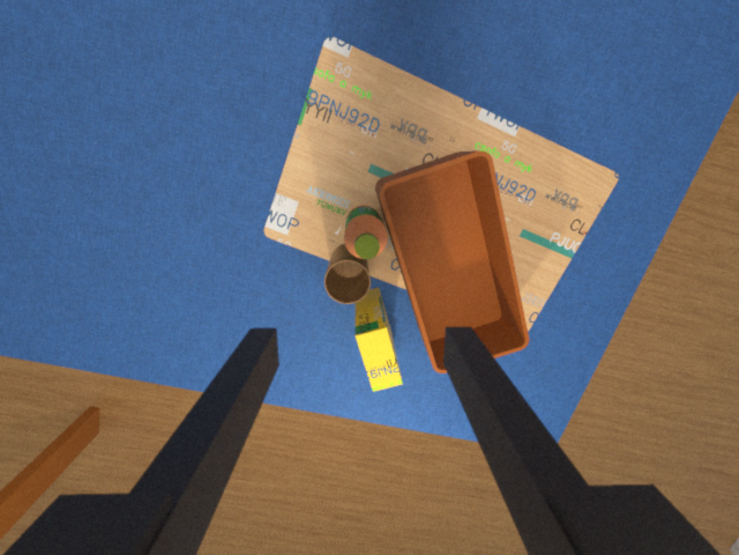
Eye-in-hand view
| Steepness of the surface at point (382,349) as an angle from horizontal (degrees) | 0 deg |
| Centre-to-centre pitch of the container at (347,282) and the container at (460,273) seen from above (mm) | 161 mm |
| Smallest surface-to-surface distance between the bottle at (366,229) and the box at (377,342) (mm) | 86 mm |
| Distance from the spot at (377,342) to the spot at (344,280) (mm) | 151 mm |
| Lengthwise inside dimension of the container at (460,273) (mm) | 295 mm |
